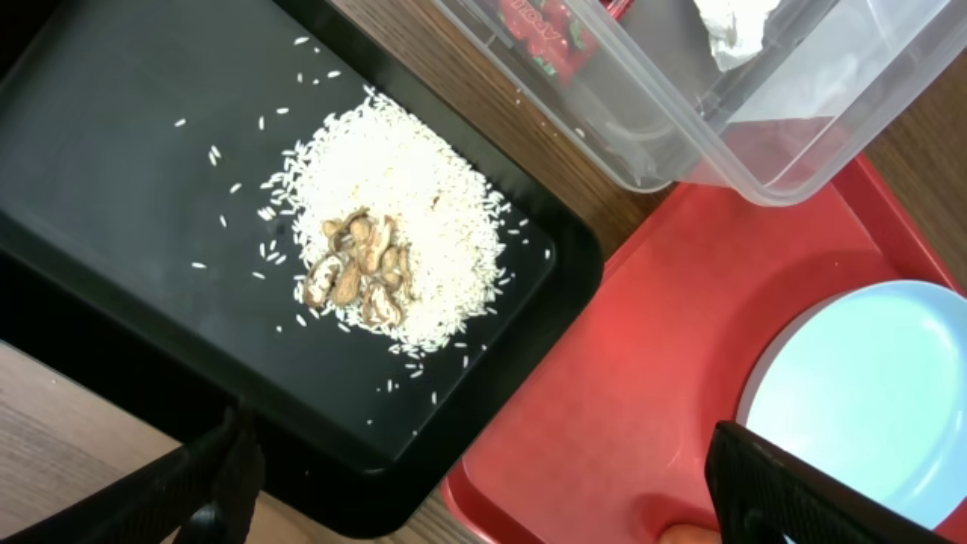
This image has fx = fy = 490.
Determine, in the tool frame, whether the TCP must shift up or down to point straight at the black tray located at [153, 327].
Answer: Down
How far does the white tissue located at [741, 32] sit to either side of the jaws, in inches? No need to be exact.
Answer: Right 5 inches
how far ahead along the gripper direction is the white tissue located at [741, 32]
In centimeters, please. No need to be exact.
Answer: Roughly 18 centimeters
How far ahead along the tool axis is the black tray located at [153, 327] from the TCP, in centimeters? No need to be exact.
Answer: Roughly 13 centimeters
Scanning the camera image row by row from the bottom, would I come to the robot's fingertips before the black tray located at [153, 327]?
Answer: Yes
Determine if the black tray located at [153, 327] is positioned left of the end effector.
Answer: Yes
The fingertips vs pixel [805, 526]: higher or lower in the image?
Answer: Higher
